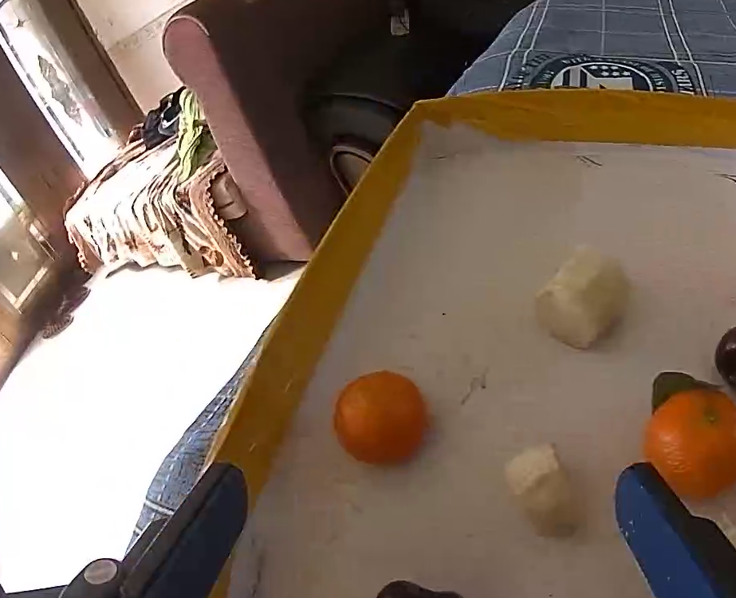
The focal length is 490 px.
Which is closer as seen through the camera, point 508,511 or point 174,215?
point 508,511

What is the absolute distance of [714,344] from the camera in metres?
0.163

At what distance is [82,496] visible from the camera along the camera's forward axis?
4.405 ft

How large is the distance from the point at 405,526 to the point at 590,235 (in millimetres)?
165

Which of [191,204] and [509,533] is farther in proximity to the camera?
[191,204]

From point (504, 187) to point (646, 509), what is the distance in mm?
220

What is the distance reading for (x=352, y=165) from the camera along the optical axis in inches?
55.45

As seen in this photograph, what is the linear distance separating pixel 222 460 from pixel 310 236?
1375mm

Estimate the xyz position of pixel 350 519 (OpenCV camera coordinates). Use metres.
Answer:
(-0.008, 0.081, 0.170)

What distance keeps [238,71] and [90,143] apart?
212.4 cm

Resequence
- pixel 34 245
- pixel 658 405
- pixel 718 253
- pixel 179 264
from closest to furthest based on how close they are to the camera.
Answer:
1. pixel 658 405
2. pixel 718 253
3. pixel 179 264
4. pixel 34 245

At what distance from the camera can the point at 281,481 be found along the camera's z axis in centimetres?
18.5

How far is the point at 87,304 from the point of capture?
2235 mm

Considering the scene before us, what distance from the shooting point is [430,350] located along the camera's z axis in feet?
0.692

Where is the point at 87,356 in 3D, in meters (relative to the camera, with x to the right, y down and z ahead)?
(-1.243, 0.230, 1.893)

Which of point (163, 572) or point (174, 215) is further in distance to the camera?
point (174, 215)

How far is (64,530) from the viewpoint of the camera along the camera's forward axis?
4.164 feet

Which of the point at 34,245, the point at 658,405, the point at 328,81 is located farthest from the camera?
the point at 34,245

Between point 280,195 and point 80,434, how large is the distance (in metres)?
1.157

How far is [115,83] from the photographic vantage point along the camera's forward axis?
268.8 cm

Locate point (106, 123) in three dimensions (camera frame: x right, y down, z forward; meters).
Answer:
(-1.719, -1.141, 2.712)

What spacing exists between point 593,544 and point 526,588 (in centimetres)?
2.6

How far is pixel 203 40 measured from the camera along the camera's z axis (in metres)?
1.045
